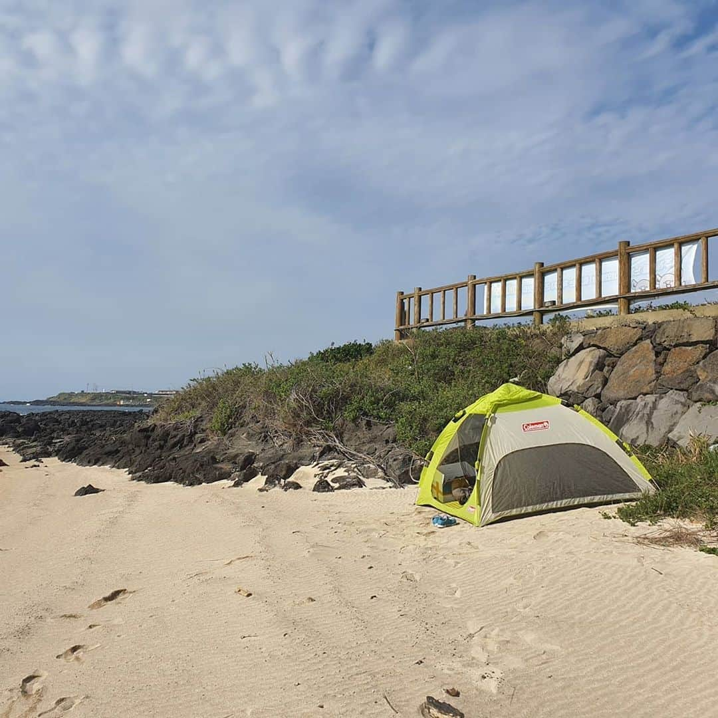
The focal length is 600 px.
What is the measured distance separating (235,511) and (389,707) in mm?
6257

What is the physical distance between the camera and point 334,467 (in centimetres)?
1149

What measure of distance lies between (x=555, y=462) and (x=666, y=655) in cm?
399

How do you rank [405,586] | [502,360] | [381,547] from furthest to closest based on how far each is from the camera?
1. [502,360]
2. [381,547]
3. [405,586]

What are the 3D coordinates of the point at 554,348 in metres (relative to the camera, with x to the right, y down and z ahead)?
(4.91, -0.27, 14.95)

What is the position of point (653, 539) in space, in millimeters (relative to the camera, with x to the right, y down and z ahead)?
(3058, 1877, 6203)

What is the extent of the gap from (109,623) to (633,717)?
409 centimetres

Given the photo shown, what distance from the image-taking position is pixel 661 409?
11.3m

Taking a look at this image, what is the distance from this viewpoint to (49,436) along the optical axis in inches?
1031

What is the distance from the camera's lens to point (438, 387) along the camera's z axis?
14.5 metres

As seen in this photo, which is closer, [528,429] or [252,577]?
[252,577]

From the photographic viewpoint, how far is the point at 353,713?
350 centimetres

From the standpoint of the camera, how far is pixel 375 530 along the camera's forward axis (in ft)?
25.3

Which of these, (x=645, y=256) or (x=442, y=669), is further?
(x=645, y=256)

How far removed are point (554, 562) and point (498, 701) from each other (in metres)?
2.48

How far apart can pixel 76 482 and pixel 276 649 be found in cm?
1124

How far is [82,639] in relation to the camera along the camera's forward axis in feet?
15.7

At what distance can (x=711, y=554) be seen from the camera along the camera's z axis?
5.65 metres

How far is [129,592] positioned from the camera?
5.95m

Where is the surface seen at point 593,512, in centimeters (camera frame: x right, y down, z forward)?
(294, 192, 749)

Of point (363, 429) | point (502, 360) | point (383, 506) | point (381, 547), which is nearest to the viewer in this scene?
point (381, 547)

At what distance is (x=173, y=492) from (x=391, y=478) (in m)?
4.42

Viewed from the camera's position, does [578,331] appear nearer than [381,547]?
No
